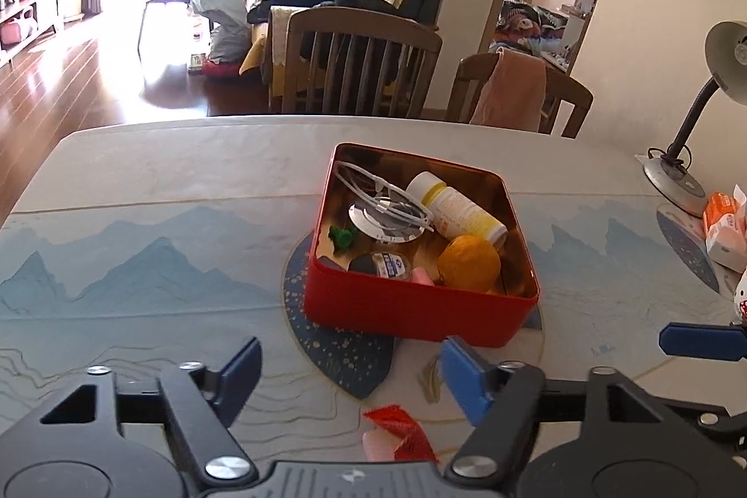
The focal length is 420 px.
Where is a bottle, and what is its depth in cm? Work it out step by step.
Position in the image: (458, 215)
Endpoints: (441, 235), (467, 197)
Size in pixels = sqrt((467 - 441)^2 + (235 - 197)^2) = 46 px
Actual size ≈ 4.4 cm
Depth = focal length * actual size / size in pixels = 420 * 4.4 / 46 = 40.2 cm
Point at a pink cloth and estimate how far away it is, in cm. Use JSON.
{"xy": [511, 101], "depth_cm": 102.9}
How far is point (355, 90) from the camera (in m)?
1.257
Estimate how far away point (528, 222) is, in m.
0.485
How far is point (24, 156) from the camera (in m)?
1.596
